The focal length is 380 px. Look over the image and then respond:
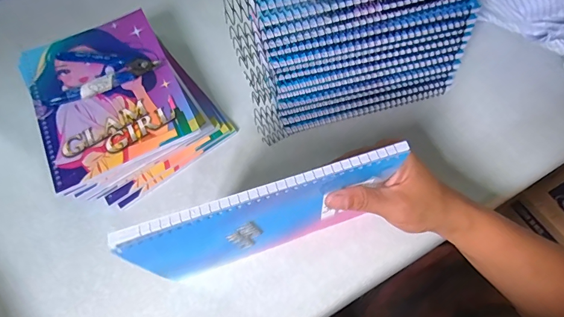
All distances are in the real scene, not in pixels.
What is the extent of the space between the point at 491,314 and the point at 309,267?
217 mm

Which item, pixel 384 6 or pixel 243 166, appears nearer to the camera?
pixel 384 6

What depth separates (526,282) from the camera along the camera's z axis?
0.298 metres

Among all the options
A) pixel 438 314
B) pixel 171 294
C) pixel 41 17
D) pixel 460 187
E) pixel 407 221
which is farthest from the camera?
pixel 41 17

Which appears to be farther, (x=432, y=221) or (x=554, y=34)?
(x=554, y=34)

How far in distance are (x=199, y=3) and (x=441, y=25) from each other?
0.333 meters

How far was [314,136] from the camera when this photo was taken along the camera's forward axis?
16.43 inches

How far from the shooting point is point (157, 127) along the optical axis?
1.259ft

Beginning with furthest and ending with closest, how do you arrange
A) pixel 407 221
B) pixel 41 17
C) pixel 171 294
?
pixel 41 17, pixel 171 294, pixel 407 221

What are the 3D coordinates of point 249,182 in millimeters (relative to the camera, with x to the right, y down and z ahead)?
(-34, 25, 404)

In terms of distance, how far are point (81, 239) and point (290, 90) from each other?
10.18 inches

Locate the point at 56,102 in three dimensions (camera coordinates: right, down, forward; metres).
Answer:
(-0.239, -0.060, 0.401)

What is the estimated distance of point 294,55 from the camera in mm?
342

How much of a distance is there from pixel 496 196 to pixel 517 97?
0.120 meters

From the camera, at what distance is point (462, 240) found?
307mm

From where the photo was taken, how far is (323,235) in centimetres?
36.9

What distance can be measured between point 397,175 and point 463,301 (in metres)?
0.243

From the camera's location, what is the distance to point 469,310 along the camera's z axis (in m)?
0.422

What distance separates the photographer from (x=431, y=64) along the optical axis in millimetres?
391

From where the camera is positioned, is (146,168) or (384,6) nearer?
(384,6)

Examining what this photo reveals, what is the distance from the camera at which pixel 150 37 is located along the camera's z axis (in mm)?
442

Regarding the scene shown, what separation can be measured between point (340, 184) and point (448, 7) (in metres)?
0.193

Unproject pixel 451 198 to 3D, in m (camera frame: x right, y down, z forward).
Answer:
(0.133, 0.031, 0.296)
